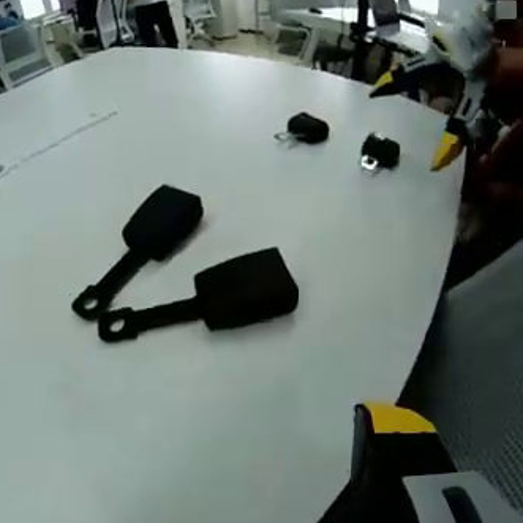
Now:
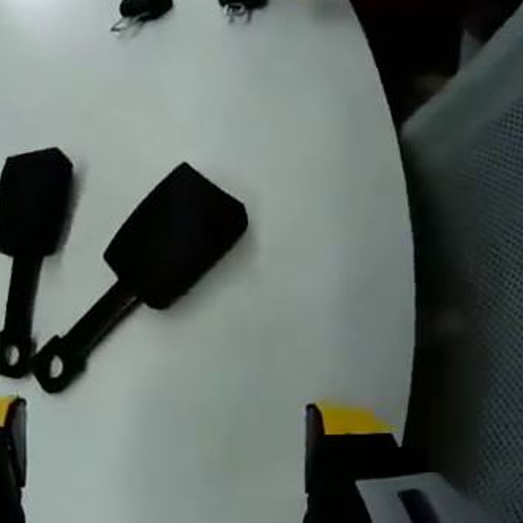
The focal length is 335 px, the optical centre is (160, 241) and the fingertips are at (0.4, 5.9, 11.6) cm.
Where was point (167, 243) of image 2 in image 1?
[240, 286]
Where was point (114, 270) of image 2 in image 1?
[196, 288]
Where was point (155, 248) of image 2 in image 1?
[228, 290]
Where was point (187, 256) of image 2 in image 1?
[248, 301]
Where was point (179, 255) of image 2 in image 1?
[244, 297]
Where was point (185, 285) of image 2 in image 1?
[236, 323]
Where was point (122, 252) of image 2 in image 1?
[206, 281]
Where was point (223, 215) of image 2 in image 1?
[283, 291]
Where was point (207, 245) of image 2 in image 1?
[264, 301]
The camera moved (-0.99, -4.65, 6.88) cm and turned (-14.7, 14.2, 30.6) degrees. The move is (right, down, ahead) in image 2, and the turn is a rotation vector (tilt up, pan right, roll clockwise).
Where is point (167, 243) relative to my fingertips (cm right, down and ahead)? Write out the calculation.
In image 1: (240, 286)
Lens distortion: small
Without the rotation = (240, 286) rotated by (14.7, -14.2, -30.6) degrees = (148, 178)
Shift in y = 178 - 243 = -65 px
Pixels from centre = 178 - 241 = -63 px
Depth = (focal length * move down - pixels from centre * move ahead) / shift = (335 * (-4.65) - (-63) * 6.88) / (-65) = (-1557.75 - (-433.44)) / (-65) = -1124.31 / (-65) = 17.3 cm
Right of the camera = (x - centre x) * depth / focal length = (167 - 160) * 17.3 / 335 = 0.4 cm
Down from the camera = (y - centre y) * depth / focal length = (243 - 241) * 17.3 / 335 = 0.1 cm
From the fingertips = (right, down, depth) - fingertips = (0.4, 0.1, 17.3) - (0.4, 5.9, 11.6) = (0.0, -5.8, 5.7) cm
If I closed now, would that point be between the fingertips? no
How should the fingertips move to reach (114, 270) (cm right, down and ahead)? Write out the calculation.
In image 1: (196, 288)
Lens distortion: small
Without the rotation = (196, 288) rotated by (14.7, -14.2, -30.6) degrees = (112, 202)
Shift in y = 202 - 270 = -68 px
Pixels from centre = 202 - 241 = -39 px
Depth = (focal length * move down - pixels from centre * move ahead) / shift = (335 * (-4.65) - (-39) * 6.88) / (-68) = (-1557.75 - (-268.32)) / (-68) = -1289.43 / (-68) = 19.0 cm
Right of the camera = (x - centre x) * depth / focal length = (114 - 160) * 19.0 / 335 = -2.6 cm
Down from the camera = (y - centre y) * depth / focal length = (270 - 241) * 19.0 / 335 = 1.6 cm
From the fingertips = (right, down, depth) - fingertips = (-2.6, 1.6, 19.0) - (0.4, 5.9, 11.6) = (-3.0, -4.3, 7.4) cm
If I closed now, would that point be between the fingertips? no
